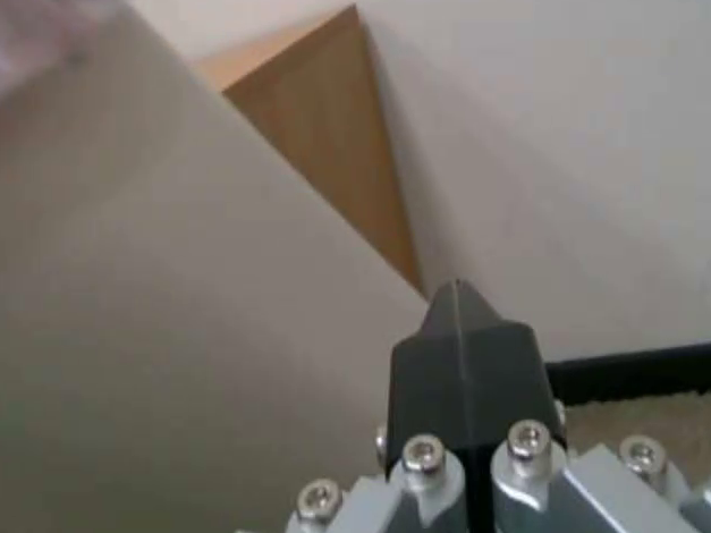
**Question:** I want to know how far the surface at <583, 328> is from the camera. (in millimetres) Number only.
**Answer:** 646

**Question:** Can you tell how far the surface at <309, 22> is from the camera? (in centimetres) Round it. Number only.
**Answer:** 62

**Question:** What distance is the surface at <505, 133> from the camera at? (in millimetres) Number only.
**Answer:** 596

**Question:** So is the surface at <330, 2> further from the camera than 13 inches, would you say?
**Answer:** yes

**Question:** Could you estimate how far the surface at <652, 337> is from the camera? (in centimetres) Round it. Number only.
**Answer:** 62

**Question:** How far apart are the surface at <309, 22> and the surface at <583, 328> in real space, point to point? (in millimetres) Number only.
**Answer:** 425

